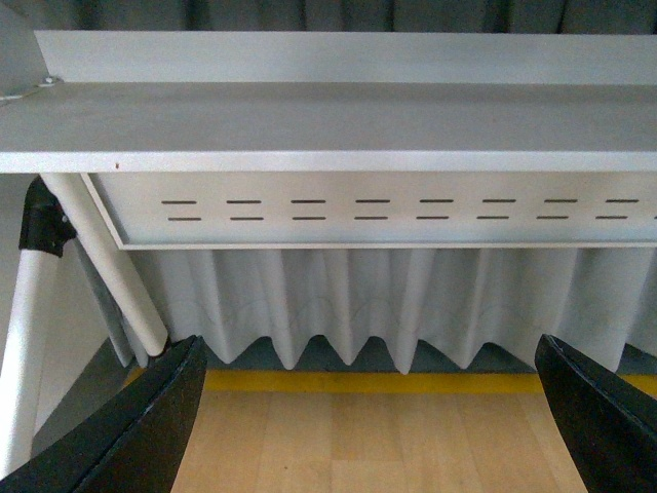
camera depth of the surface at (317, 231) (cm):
56
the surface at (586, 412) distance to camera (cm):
8
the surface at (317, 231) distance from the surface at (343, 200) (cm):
7
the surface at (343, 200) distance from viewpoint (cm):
52
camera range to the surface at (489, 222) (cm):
56
